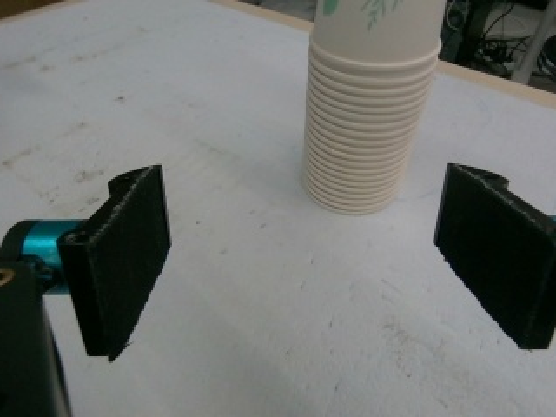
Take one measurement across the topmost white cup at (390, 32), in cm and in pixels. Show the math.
Real span ~ 6.3 cm
Endpoints: (313, 32), (438, 32)
Span in pixels = 438 - 313 = 125 px
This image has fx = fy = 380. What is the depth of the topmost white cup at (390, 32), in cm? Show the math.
Depth = focal length * real span / span in pixels = 380 * 6.3 / 125 = 19.2 cm
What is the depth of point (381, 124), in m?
0.209
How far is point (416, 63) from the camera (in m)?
0.189
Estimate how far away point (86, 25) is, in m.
0.512
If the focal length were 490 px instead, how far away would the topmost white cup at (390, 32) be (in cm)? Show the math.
Depth = focal length * real span / span in pixels = 490 * 6.3 / 125 = 24.7 cm
